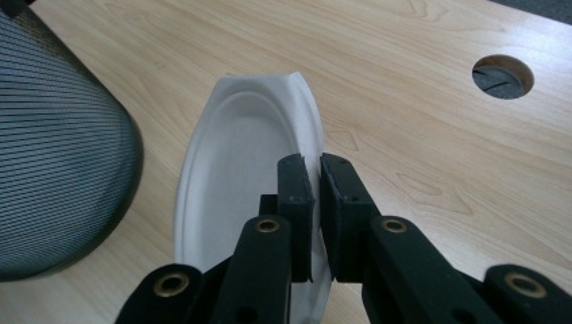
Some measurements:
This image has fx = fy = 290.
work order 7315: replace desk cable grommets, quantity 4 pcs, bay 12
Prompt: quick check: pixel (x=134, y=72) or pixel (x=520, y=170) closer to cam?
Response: pixel (x=520, y=170)

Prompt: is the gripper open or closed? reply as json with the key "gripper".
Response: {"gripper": "closed"}

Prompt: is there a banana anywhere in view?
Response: no, there's no banana

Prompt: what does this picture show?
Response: a black robot gripper is at the rim of a white oval-looking plate on a light wood-grain table, with a dark mesh object off to the left.

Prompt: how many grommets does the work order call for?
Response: the work order calls for 4 pcs.

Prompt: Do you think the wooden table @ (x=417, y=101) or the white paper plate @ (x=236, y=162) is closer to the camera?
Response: the white paper plate

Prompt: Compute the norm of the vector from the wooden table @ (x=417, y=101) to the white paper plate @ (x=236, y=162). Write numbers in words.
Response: seven inches

